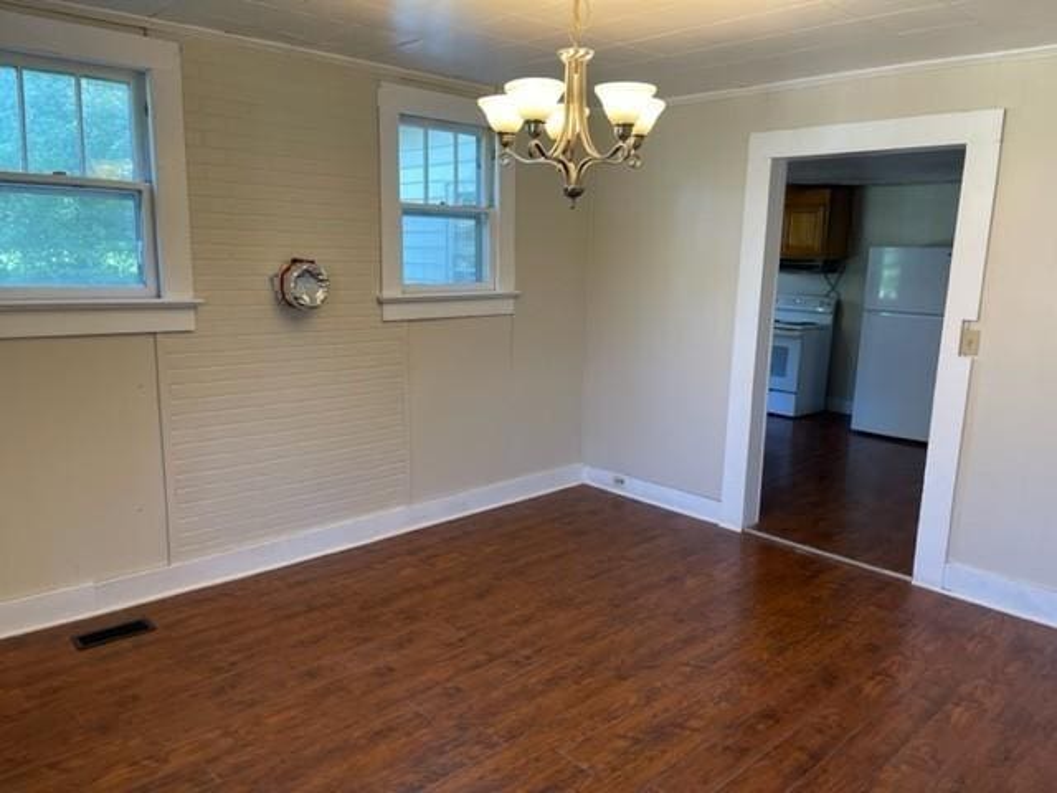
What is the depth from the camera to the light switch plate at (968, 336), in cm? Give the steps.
Opposite edges: (971, 320), (967, 358)
Physical span across the view ≈ 16.6 cm
Apparent span = √((971 - 967)² + (358 - 320)²) = 38 px
Focal length ≈ 770 px
Depth = focal length · physical span / apparent span = 770 · 16.6 / 38 = 336.4 cm
